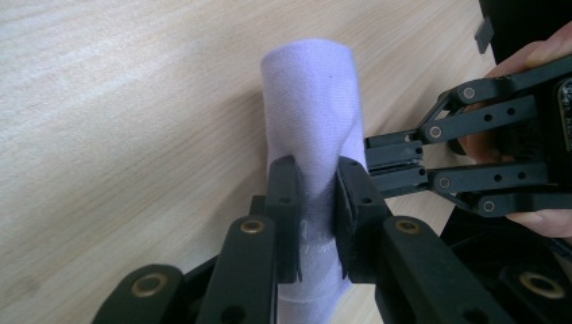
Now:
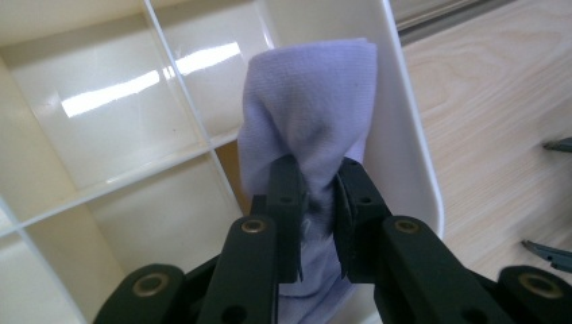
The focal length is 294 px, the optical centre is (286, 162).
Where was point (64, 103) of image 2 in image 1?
out of view
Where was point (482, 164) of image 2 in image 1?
[236, 59]
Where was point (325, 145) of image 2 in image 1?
moved
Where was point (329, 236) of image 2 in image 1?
moved
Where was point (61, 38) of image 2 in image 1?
out of view
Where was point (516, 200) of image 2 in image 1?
hidden
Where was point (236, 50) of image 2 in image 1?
out of view
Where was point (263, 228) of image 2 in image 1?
on the gripper
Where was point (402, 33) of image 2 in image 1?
out of view
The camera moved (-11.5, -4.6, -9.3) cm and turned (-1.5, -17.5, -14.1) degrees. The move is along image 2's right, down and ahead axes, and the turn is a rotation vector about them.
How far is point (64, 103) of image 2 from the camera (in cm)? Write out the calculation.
Match in image 1: out of view, so can't triangulate
Estimated depth: about 12.1 cm
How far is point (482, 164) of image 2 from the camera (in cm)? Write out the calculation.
Match in image 1: (236, 59)
Lens distortion: small
Corrected for the turn = (236, 59) rotated by (1.5, 17.5, 14.1) degrees = (354, 51)
Parallax in x = 354 - 482 = -128 px
Pixels from centre = 354 - 286 = 68 px
Depth = (focal length * move right - pixels from centre * move ahead) / parallax = (294 * (-11.5) - 68 * (-9.3)) / (-128) = (-3381 - (-632.4)) / (-128) = -2748.6 / (-128) = 21.5 cm
